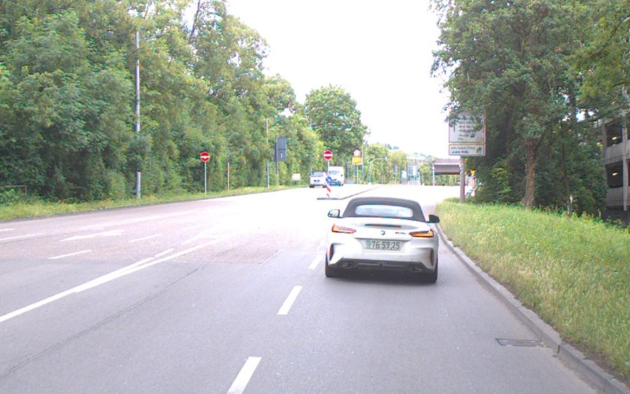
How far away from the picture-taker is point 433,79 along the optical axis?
1851 inches

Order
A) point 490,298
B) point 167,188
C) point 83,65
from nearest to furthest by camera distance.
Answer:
point 490,298, point 83,65, point 167,188

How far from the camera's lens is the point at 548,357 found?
966 cm

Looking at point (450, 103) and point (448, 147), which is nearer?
point (450, 103)

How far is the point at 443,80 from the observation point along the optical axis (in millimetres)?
46682

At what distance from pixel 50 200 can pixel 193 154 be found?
2459 centimetres

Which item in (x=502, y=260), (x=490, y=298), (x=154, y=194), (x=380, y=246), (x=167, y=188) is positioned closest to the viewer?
(x=490, y=298)

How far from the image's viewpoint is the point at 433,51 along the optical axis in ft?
145

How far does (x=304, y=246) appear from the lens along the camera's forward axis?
24.2 meters

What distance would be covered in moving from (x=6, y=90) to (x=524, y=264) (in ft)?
79.5

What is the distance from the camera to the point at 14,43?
4665cm

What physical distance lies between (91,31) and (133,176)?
9.51 metres

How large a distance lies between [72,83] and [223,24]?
112 feet

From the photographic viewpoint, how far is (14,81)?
41406 mm

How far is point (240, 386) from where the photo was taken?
795cm

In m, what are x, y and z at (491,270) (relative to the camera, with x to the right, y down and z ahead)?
(3.07, 1.23, 17.64)

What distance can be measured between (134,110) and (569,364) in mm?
46744

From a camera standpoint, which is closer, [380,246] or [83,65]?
[380,246]

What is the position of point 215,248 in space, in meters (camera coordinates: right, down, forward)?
(-2.19, 1.08, 22.68)

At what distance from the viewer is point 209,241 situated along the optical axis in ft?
80.5

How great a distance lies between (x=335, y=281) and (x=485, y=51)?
1172 inches

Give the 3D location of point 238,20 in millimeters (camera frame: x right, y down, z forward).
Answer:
(-5718, -12614, 76974)

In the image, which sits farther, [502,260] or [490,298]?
[502,260]
